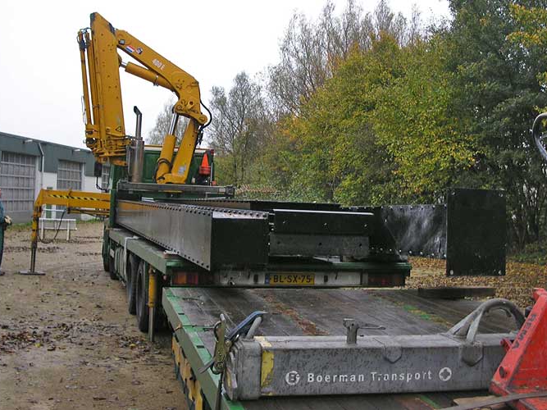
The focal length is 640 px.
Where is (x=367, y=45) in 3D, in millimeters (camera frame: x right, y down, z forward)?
(5056, -8550, 34059)

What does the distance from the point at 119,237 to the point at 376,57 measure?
1980 cm

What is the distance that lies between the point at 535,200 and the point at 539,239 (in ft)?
4.03

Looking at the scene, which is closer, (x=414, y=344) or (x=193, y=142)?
(x=414, y=344)

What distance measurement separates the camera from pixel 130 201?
10.5 meters

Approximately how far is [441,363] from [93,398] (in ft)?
11.9

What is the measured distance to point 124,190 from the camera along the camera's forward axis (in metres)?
11.4

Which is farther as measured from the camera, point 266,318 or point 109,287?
point 109,287

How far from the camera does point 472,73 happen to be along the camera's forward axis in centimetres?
1755

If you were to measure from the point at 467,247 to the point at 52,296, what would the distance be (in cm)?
868

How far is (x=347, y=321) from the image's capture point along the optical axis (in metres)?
3.04

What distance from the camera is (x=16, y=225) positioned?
32744mm

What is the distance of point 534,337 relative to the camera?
2.71 metres

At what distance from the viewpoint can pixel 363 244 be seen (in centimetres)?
540

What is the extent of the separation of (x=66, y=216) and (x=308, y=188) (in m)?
16.1

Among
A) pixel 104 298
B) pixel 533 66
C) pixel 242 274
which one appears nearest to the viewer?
pixel 242 274

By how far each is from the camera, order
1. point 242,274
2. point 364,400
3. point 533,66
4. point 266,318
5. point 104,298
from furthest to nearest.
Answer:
point 533,66 > point 104,298 > point 242,274 > point 266,318 > point 364,400

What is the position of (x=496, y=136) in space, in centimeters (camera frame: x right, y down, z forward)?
(625, -192, 1774)

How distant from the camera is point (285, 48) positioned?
38.8 meters

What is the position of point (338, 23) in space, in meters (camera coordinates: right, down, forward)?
(3.77, -10.57, 36.98)

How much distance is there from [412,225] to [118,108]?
939 cm

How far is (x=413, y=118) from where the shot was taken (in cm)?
1898

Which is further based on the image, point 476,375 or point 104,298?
point 104,298
